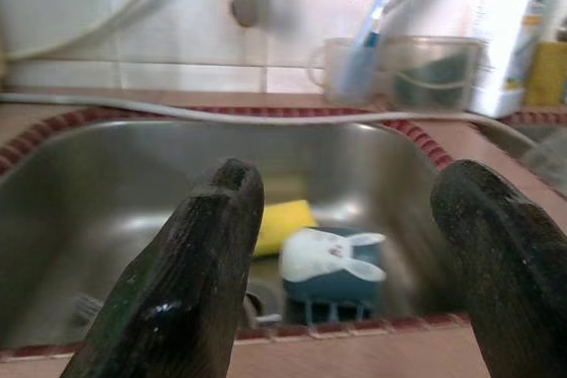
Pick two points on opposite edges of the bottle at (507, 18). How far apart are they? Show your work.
True span ≈ 8.2 cm
Edge pixels: (476, 9), (541, 28)
Apparent span = √((541 − 476)² + (28 − 9)²) = 68 px
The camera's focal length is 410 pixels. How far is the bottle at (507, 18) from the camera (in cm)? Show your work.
Distance = focal length × true span ÷ apparent span = 410 × 8.2 ÷ 68 = 49.4 cm
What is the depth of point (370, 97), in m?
0.526
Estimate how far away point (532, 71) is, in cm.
57.6
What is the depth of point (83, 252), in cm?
43.6
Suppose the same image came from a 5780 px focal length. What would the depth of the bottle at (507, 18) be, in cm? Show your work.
Distance = focal length × true span ÷ apparent span = 5780 × 8.2 ÷ 68 = 697.0 cm
